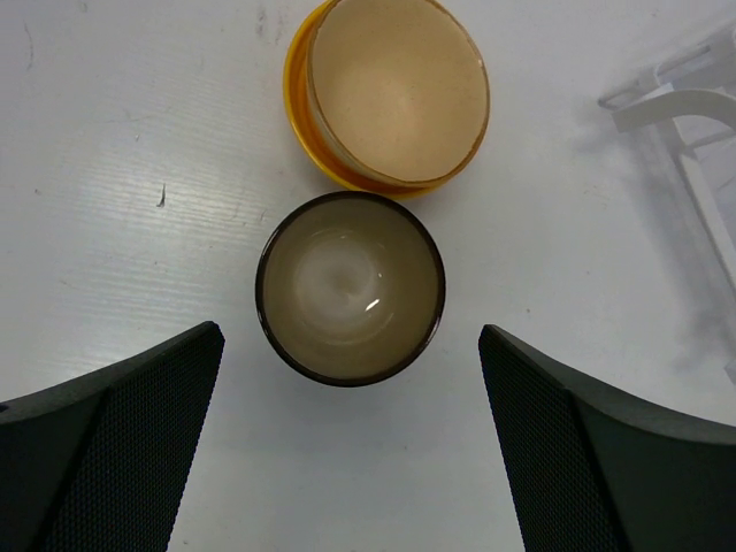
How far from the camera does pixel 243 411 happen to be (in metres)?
0.302

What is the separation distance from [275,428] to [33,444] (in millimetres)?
253

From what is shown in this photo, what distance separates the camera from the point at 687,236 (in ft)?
1.295

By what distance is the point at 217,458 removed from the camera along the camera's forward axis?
0.979ft

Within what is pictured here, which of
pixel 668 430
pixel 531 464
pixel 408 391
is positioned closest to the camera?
pixel 668 430

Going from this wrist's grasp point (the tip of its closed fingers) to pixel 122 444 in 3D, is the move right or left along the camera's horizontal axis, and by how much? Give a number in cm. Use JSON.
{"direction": "left", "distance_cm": 4.4}

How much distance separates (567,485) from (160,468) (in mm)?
90

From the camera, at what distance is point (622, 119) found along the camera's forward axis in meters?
0.300

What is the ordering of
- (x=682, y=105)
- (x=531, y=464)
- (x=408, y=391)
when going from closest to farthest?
(x=531, y=464) < (x=682, y=105) < (x=408, y=391)

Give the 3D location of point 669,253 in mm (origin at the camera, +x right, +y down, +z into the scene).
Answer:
(266, -22, 391)

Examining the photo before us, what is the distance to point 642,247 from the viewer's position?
0.383 metres

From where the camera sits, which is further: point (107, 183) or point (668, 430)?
point (107, 183)

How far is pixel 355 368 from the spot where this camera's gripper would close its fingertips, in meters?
0.125

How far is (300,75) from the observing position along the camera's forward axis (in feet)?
0.804

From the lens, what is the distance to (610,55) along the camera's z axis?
370mm

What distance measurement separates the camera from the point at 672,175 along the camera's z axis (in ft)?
1.276

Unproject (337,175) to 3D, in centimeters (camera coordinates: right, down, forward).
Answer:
(-1.7, -6.1, 26.4)

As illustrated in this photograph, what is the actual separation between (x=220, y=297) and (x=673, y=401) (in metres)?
0.395

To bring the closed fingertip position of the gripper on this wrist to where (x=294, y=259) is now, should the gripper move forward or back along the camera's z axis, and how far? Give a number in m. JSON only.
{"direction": "forward", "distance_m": 0.134}

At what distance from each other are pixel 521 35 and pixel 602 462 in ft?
1.192

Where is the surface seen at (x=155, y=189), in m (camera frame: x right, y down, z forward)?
(-0.134, -0.057, 0.285)

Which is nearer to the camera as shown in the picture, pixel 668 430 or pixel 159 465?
pixel 668 430

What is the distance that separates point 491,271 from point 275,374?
0.584ft

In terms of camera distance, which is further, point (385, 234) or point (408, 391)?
point (408, 391)

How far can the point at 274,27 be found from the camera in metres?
0.300

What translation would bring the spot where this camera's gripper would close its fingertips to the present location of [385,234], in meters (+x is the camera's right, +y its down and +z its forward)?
(0.018, -0.046, 0.135)

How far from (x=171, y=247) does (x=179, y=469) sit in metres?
0.199
